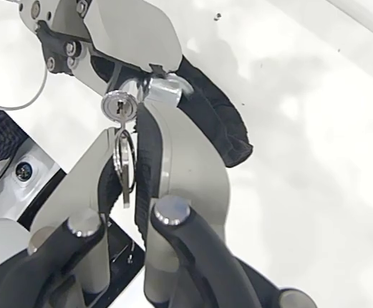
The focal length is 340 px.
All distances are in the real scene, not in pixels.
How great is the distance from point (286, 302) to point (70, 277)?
4.7cm

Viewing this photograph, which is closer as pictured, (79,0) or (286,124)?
(79,0)

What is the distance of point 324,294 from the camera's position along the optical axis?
42.2cm

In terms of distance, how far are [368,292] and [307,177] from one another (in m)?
0.143

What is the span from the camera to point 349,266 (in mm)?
410

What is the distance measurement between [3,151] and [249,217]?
0.559m

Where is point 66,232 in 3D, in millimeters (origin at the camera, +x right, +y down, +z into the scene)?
(-31, 20, 84)

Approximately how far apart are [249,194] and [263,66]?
0.151m

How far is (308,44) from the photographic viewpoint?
1.261ft

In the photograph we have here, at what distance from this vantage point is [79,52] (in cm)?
19.4

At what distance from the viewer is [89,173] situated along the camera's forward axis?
0.101m

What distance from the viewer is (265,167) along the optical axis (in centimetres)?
41.6

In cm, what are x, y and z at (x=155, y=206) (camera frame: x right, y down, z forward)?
(-0.9, 1.3, 8.6)

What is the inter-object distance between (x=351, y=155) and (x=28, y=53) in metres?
0.446

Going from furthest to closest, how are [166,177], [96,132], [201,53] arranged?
[96,132], [201,53], [166,177]

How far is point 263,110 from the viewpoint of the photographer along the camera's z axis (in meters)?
0.407

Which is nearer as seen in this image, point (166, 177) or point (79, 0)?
point (166, 177)

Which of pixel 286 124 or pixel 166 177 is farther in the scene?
pixel 286 124

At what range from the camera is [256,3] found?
0.390m

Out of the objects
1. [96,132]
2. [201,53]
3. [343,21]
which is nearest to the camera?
[343,21]

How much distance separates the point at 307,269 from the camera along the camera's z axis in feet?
1.385

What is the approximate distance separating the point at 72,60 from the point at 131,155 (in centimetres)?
11.6

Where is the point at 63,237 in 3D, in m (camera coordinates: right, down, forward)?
(-0.031, 0.021, 0.083)
